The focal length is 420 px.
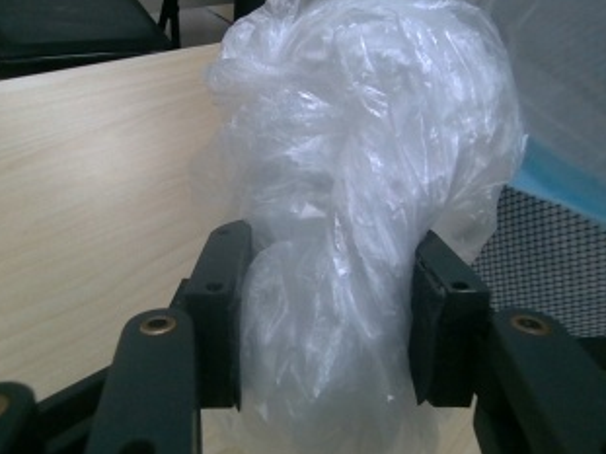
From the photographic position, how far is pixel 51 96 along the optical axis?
325mm

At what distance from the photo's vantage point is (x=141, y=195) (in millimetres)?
272

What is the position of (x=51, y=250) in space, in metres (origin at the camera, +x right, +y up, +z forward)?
(-0.142, -0.013, 0.228)

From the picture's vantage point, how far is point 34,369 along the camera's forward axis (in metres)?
0.184

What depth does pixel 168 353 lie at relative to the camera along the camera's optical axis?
61mm

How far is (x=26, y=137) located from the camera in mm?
285

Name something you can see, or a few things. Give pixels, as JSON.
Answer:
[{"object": "bag", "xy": [357, 180]}]

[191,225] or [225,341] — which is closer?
[225,341]

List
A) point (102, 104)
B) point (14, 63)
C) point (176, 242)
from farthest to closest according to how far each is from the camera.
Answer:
1. point (14, 63)
2. point (102, 104)
3. point (176, 242)

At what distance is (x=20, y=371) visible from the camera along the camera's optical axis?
182mm

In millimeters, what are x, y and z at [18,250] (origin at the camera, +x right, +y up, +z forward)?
(-158, -13, 223)

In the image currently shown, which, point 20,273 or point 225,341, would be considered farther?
point 20,273

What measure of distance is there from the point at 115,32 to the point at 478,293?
3.577 ft

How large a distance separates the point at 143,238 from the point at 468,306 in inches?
8.43

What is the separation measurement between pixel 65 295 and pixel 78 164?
10.7 cm

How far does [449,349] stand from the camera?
0.077 m

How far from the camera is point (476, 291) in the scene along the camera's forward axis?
0.074 metres

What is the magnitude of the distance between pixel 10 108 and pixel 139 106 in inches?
3.69
